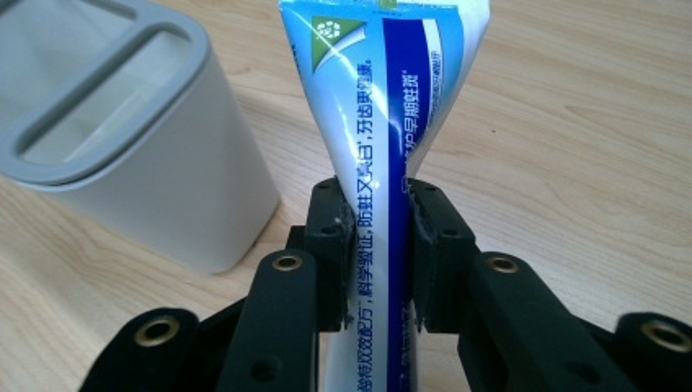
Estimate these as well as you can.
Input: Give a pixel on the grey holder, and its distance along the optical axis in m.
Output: [139, 154], 0.108 m
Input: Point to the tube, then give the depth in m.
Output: [384, 164], 0.086 m
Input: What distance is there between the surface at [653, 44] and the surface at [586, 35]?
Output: 0.043 m.
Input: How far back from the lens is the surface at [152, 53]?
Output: 0.137 m.
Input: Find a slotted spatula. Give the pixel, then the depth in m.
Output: I don't see any slotted spatula in this image.
